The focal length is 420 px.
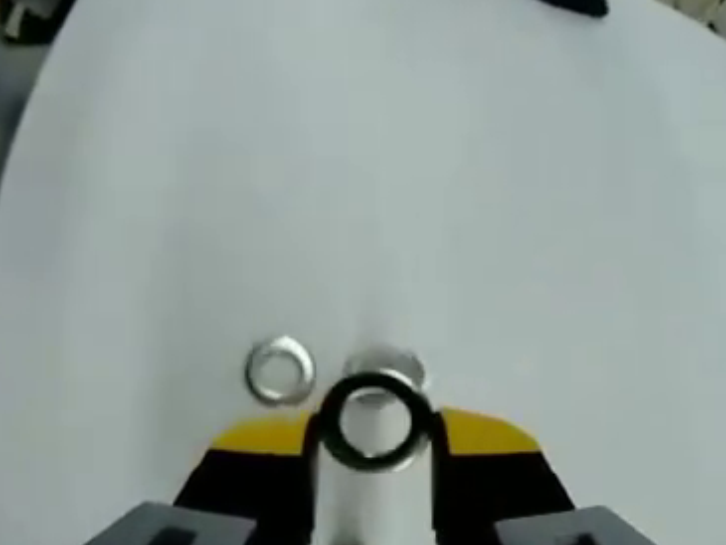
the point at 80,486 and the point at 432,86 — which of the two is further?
the point at 432,86

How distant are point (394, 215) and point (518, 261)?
0.082m

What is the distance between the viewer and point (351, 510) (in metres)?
0.199

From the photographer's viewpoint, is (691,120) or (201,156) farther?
(691,120)

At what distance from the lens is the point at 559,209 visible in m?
0.265

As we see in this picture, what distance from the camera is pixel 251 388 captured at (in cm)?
20.6

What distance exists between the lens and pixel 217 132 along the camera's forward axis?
236 millimetres

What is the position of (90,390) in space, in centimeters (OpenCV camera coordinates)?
(-14.6, 6.8, 18.8)

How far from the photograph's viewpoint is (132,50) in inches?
9.44

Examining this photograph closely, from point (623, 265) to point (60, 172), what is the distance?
388mm

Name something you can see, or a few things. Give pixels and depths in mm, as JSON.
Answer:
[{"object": "held washer", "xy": [372, 420], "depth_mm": 213}]

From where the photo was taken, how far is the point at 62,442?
177 mm

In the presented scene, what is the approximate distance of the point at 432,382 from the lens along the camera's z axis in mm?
223

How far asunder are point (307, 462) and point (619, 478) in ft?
0.830

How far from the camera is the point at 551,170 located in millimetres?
272

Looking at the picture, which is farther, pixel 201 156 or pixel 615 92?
pixel 615 92

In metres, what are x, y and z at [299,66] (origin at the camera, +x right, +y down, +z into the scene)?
(-0.043, -0.138, 0.257)

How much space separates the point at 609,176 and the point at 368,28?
0.714 feet
